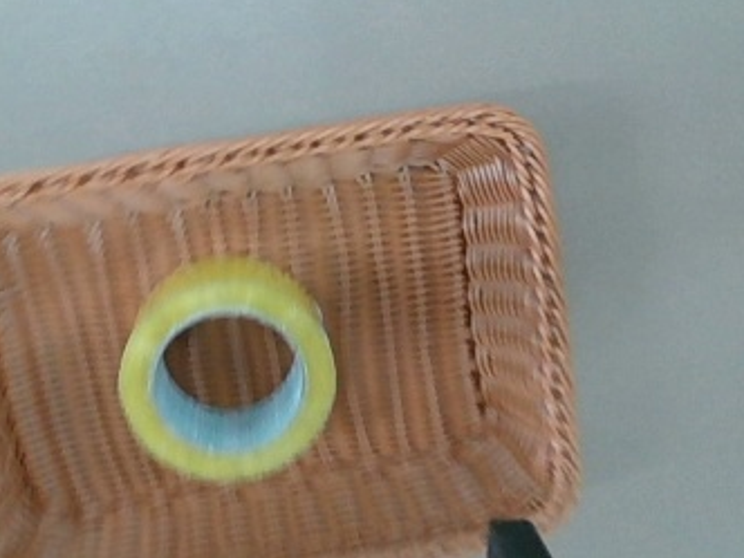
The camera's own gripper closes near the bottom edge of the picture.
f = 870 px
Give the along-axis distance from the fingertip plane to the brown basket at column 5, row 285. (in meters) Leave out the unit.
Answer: 0.315
